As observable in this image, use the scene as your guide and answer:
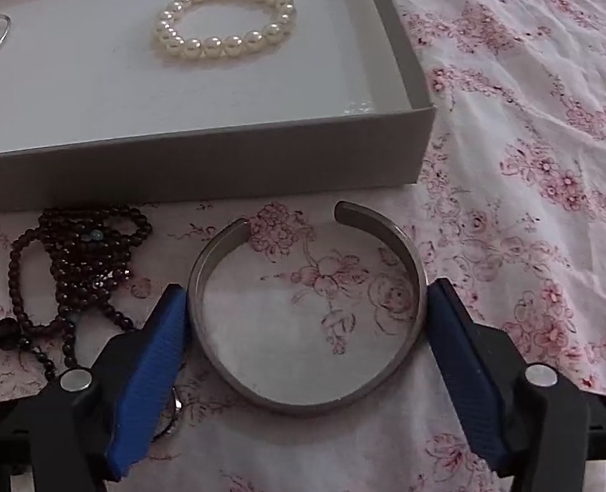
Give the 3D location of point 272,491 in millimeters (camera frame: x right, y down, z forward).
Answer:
(-8, 64, 101)

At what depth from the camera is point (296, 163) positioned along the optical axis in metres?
0.13

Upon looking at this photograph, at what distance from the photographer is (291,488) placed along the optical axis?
0.334 feet

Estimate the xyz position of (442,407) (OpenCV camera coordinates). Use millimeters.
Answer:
(37, 45, 111)

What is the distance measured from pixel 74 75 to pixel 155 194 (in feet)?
0.33

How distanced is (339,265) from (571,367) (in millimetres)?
79

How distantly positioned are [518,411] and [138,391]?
0.07 m

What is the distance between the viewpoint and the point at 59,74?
7.21 inches

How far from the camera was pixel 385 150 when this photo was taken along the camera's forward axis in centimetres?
12.8

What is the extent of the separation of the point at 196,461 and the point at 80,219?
8.5 cm

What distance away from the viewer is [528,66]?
0.18 m

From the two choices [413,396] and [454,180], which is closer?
[413,396]

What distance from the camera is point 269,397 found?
0.11m

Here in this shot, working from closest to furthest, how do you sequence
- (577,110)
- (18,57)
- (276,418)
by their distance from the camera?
(276,418)
(577,110)
(18,57)

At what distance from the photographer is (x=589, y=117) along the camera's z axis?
161mm

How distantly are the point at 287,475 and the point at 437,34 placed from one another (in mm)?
194

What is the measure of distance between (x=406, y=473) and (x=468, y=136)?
120 millimetres

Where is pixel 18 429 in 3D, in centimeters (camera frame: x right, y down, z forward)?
(-5.4, 3.8, 6.8)

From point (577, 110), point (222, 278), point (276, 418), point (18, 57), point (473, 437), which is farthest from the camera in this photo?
point (18, 57)

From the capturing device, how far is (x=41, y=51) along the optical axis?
0.20 m

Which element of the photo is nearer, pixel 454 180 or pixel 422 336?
pixel 422 336

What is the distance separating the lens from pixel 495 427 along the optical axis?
7.1cm

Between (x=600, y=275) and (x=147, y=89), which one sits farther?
(x=147, y=89)
